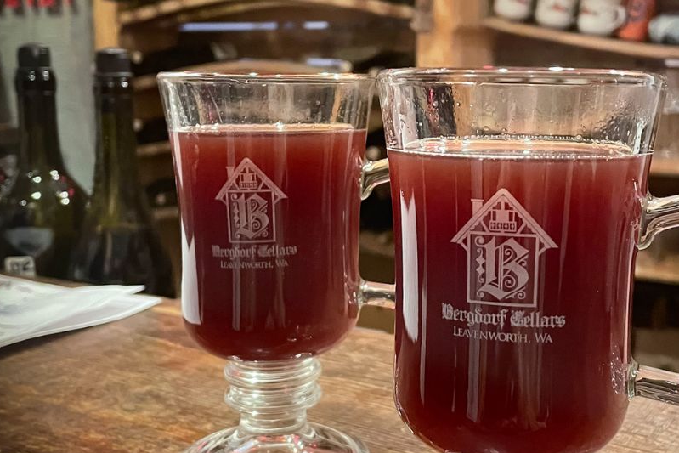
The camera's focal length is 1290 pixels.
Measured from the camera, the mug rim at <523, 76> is 33.4 cm away.
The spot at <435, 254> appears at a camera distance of 35.2 cm.
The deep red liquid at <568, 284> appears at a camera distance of 34.2 cm.
